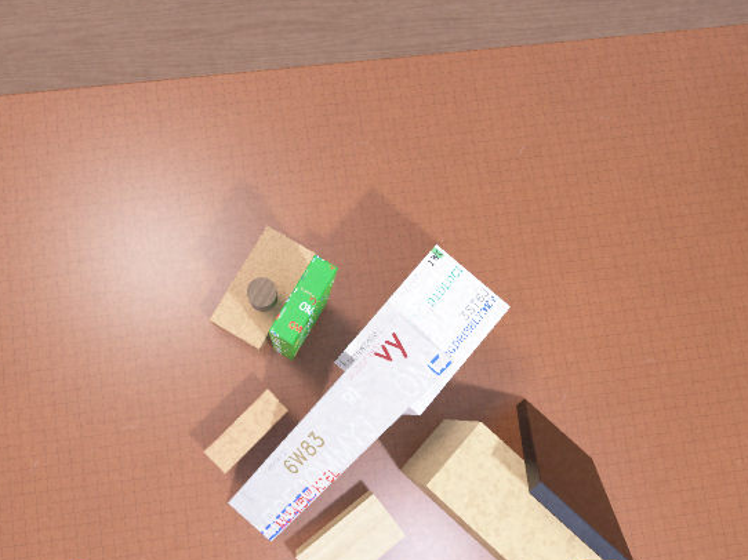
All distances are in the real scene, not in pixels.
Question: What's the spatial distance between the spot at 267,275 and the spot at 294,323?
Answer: 11.4 centimetres

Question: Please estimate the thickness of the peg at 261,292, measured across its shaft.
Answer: 2.0 centimetres

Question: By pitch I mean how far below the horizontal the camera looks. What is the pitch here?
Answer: 77 degrees

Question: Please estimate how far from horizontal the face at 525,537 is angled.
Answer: 0 degrees

